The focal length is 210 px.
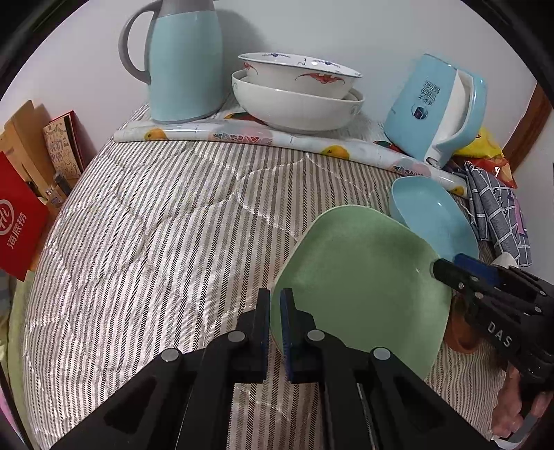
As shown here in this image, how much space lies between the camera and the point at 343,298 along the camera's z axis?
15.8 cm

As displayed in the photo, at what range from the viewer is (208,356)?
0.067 metres

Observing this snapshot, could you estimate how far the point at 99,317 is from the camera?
0.427 feet

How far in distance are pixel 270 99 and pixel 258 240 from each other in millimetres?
157

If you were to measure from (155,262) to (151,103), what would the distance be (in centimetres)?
25.9

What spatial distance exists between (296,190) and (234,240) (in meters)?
0.086

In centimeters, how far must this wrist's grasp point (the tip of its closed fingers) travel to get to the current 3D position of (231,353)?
6.2

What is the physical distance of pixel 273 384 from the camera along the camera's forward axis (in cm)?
12.9

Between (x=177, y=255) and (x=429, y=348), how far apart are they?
223mm

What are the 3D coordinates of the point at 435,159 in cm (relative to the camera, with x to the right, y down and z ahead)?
(26.8, -13.4, 25.7)

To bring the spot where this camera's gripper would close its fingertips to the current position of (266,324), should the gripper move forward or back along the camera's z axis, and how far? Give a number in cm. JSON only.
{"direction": "back", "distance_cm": 4.2}

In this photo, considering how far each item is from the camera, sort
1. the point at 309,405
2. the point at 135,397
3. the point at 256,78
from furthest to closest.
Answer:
the point at 256,78 → the point at 309,405 → the point at 135,397

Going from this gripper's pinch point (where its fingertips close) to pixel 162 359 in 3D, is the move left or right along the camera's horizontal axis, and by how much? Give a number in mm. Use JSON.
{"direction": "left", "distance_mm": 42}

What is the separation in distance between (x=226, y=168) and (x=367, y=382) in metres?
0.235

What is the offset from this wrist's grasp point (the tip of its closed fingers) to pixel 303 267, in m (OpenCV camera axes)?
(0.022, -0.015, 0.030)

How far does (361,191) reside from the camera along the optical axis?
23.7 cm

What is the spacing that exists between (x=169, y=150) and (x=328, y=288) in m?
0.252

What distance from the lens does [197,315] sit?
149 mm

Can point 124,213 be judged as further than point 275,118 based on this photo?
No

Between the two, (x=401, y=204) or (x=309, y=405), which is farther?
(x=401, y=204)

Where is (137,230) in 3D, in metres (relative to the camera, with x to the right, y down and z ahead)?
(-0.133, -0.010, 0.178)

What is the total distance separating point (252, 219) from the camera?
0.648 feet

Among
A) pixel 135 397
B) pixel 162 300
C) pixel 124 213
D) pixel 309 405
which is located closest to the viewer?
pixel 135 397

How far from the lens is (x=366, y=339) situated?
14.4 centimetres

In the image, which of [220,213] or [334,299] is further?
[220,213]

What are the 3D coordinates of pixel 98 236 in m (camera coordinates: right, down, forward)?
(-0.185, -0.004, 0.168)

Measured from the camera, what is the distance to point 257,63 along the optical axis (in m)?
0.184
